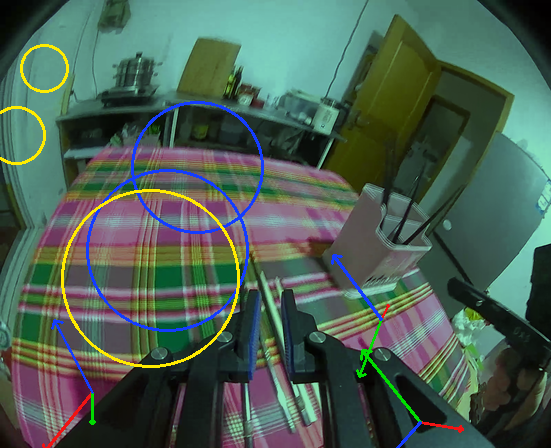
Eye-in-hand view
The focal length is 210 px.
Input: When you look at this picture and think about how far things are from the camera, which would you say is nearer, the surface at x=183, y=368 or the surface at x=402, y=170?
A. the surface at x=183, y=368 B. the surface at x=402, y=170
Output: A.
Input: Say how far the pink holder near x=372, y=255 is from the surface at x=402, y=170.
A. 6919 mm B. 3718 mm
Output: B.
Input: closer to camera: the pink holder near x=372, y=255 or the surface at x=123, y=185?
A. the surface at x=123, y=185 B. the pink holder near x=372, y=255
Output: B.
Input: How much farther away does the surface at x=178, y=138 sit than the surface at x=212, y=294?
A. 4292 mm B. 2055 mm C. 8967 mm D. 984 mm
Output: D.
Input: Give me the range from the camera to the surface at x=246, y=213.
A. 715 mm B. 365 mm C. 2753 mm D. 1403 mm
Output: B.
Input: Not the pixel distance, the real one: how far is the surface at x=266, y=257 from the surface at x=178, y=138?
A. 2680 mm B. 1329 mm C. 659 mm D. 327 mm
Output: B.
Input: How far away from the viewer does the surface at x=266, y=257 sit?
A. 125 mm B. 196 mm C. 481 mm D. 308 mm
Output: D.
